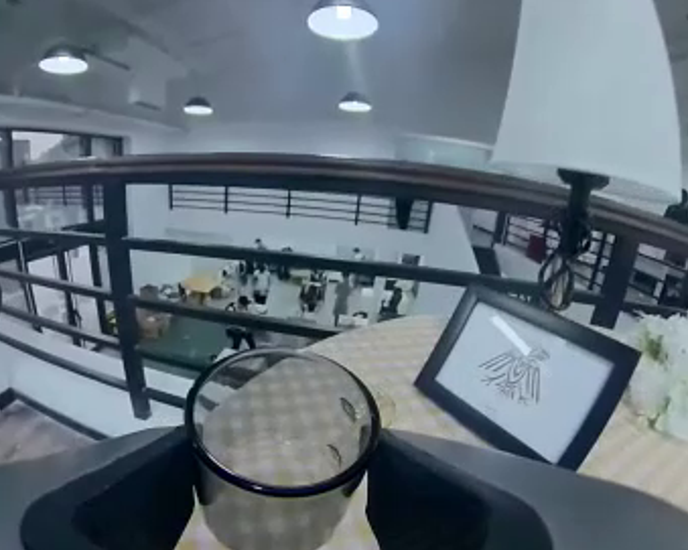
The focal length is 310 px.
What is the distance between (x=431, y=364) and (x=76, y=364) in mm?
1271

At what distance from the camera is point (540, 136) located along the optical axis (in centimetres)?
18.8

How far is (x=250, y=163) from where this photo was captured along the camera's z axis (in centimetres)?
60.6

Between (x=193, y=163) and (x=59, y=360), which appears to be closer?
(x=193, y=163)

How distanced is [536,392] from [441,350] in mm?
87

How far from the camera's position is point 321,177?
0.608 meters

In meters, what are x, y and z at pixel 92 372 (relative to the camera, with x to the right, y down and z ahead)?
(-0.914, 0.365, 0.868)

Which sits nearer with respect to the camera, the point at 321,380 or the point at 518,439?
the point at 321,380

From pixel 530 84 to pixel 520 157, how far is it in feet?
0.180

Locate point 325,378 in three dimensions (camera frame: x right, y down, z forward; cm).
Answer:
(-0.6, 3.5, 10.2)

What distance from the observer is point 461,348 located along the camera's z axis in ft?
0.855

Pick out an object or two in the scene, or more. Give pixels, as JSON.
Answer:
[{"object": "white lamp", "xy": [587, 78]}, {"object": "cup", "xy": [283, 453]}]

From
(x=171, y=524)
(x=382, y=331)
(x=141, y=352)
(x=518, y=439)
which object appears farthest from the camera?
(x=141, y=352)

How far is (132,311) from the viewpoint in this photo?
76.7cm

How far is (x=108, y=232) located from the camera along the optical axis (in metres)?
0.678

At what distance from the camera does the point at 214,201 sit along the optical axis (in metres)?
5.223

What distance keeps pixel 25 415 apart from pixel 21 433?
104mm

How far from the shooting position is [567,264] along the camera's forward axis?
0.232 metres
